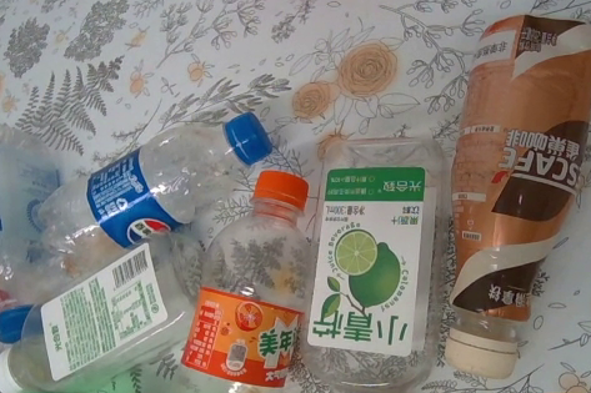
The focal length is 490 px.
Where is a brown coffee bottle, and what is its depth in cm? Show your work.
Location: (521, 174)
Edge pixels: (485, 376), (541, 17)
Size in the image = sqrt((541 - 485)^2 + (376 - 17)^2) = 363 px
Physical size ≈ 16.2 cm
Distance from the camera = focal length * physical size / size in the image = 490 * 16.2 / 363 = 21.9 cm
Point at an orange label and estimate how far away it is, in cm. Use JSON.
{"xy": [246, 329], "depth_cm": 24.5}
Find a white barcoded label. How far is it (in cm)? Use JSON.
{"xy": [96, 317], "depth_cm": 30.3}
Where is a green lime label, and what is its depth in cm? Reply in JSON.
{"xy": [367, 273], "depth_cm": 24.2}
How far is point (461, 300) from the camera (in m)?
0.23
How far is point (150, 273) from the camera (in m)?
0.29
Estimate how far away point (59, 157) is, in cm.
41.1
